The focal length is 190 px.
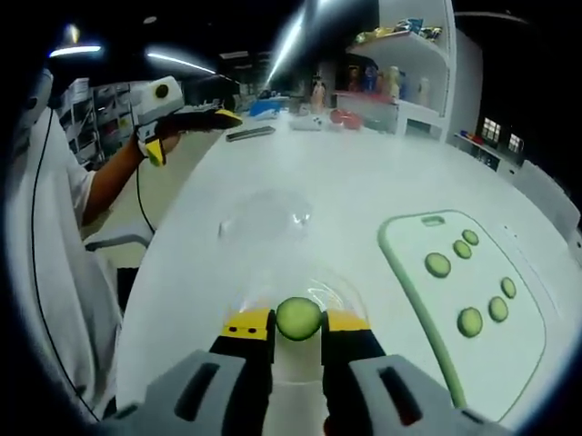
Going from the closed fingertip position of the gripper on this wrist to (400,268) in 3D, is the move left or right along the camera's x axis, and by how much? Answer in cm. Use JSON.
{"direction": "right", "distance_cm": 8.5}

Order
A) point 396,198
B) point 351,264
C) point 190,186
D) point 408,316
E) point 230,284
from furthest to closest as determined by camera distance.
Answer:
point 190,186 > point 396,198 > point 351,264 > point 230,284 > point 408,316

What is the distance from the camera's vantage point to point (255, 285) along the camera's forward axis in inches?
6.13

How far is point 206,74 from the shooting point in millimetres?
4394

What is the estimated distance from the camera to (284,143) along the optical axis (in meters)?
0.49

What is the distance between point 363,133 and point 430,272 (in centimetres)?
64.3

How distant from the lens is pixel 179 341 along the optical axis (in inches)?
4.12

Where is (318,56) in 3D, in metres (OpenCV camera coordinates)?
(0.550, -5.094, 4.416)

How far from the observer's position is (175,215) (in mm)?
234

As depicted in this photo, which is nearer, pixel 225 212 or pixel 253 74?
pixel 225 212

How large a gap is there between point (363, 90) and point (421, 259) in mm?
1097

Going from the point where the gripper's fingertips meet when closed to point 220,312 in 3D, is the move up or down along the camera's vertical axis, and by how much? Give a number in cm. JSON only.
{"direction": "down", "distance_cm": 2.0}

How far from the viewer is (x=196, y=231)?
0.685 ft

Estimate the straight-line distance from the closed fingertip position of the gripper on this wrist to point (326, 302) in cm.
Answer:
2.2

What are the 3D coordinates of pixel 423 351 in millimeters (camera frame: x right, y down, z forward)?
(95, 104, 99)

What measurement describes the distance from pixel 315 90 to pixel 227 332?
1303 millimetres

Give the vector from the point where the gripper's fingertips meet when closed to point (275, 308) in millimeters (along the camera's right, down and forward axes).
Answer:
(-32, 15, 11)

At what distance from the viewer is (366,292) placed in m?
0.15

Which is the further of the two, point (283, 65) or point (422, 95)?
point (283, 65)

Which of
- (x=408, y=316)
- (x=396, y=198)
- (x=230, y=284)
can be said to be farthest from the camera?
(x=396, y=198)

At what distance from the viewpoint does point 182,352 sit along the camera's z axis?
97mm

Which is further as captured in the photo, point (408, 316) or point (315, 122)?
point (315, 122)

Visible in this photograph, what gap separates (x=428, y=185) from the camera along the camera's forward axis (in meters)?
0.32

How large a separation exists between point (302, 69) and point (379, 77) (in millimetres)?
5659

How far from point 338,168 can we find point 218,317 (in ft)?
1.05

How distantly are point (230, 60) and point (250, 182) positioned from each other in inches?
267.44

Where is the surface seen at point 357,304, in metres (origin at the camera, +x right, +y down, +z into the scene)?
(0.046, 0.071, 0.141)
